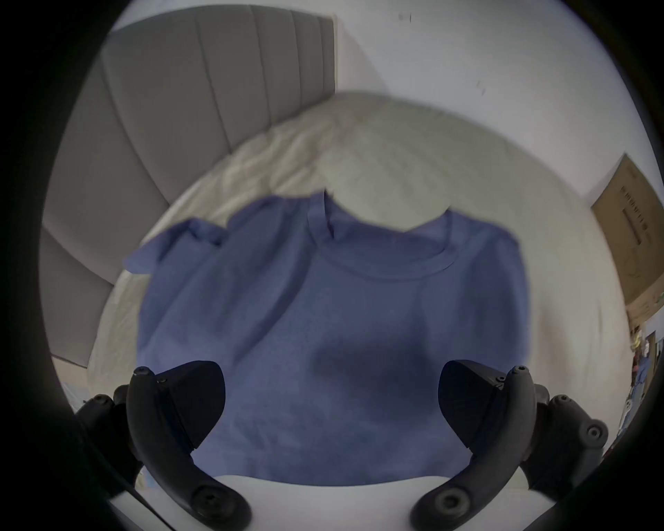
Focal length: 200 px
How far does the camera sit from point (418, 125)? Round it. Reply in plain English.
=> Looking through the camera, point (418, 125) is about 42 centimetres away.
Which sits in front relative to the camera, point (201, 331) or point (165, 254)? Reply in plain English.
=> Of point (201, 331) and point (165, 254), nearest the camera position is point (201, 331).
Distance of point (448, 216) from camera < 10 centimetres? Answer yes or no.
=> No.
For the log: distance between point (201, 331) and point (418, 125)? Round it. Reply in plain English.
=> distance from point (201, 331) to point (418, 125) is roughly 64 centimetres
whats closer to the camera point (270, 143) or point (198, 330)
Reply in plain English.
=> Comparing point (270, 143) and point (198, 330), the smaller distance from the camera belongs to point (198, 330).
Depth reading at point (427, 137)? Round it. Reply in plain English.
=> Seen from the camera, point (427, 137) lies at a depth of 38 centimetres.
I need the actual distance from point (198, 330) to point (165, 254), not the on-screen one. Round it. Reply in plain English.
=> Going straight from point (198, 330) to point (165, 254) covers 14 centimetres.
